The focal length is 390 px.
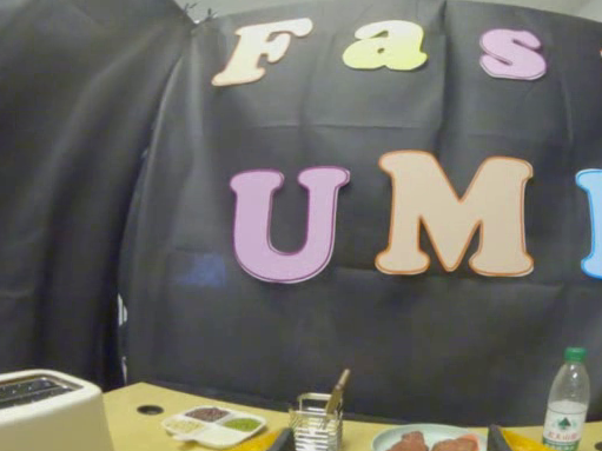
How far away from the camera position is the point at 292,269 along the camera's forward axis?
92.0 centimetres

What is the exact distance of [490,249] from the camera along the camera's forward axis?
78.9 cm

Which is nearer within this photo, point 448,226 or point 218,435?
point 218,435

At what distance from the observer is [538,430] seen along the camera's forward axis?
1.747 feet

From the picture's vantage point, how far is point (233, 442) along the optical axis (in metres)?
0.540

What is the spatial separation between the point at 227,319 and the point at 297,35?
1.027 meters

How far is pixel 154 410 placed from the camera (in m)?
0.676

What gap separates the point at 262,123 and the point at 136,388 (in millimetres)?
853

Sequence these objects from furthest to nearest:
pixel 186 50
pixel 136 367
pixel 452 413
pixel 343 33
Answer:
1. pixel 186 50
2. pixel 343 33
3. pixel 136 367
4. pixel 452 413

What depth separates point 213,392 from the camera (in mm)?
895

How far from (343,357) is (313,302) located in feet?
0.531

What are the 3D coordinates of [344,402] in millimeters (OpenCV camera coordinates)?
(83, 459, 794)

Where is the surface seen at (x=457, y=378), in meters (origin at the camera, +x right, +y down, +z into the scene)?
(0.334, 0.384, 0.732)

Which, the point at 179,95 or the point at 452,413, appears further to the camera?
the point at 179,95

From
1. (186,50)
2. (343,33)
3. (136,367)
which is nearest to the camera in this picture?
(136,367)

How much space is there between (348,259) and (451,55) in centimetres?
74.5

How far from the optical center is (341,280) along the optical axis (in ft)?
2.872

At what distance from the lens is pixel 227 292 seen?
37.59 inches

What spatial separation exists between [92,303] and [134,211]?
33.1cm

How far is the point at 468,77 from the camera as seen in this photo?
0.939 meters

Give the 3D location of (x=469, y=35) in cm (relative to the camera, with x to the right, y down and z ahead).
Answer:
(45.7, -70.3, 98.5)

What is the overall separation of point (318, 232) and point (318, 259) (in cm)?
7.5

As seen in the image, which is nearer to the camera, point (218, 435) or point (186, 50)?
point (218, 435)
